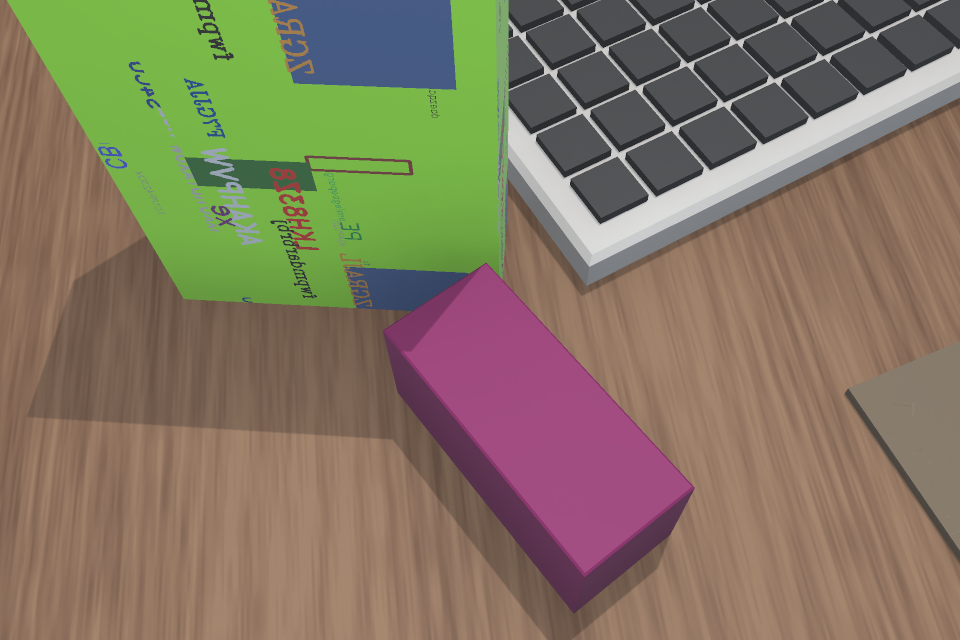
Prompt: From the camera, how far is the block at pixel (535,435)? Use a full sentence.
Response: Seen from the camera, the block at pixel (535,435) lies at a depth of 8.1 inches.

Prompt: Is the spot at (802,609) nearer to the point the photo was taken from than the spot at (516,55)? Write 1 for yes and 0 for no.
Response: 1

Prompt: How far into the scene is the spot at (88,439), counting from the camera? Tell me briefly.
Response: The spot at (88,439) sits 9.7 inches from the camera.

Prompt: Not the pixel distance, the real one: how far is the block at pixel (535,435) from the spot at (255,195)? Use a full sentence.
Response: Taking depth into account, the block at pixel (535,435) and the spot at (255,195) are 3.4 inches apart.

